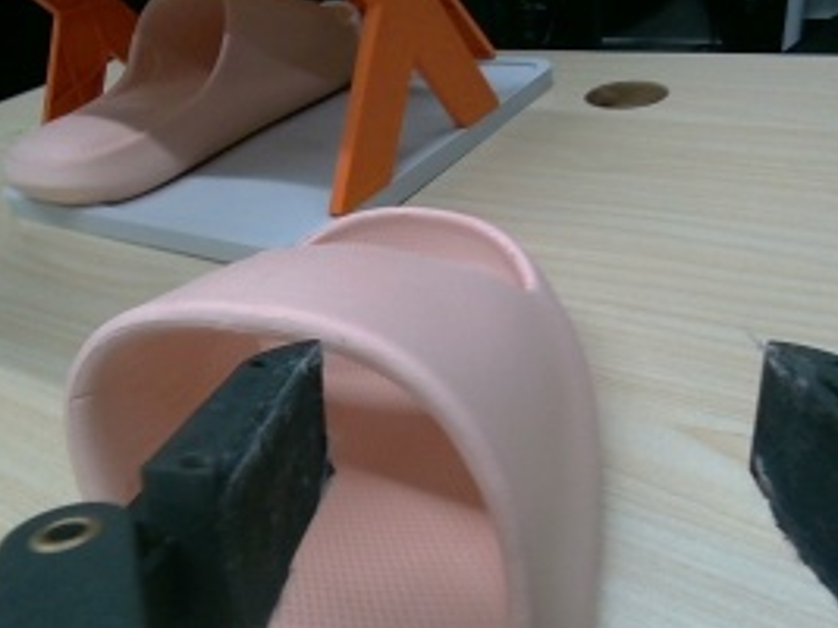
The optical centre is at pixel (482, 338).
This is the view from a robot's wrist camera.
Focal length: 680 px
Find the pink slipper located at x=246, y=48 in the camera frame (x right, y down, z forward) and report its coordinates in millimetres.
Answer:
(-134, -164, 386)
